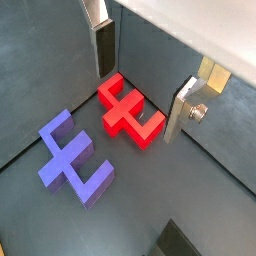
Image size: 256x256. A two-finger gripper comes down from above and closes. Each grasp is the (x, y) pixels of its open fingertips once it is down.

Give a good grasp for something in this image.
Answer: [[124, 134], [144, 102]]

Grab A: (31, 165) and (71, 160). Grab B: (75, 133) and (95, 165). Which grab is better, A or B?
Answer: B

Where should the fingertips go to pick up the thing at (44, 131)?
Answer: [[67, 190], [98, 147]]

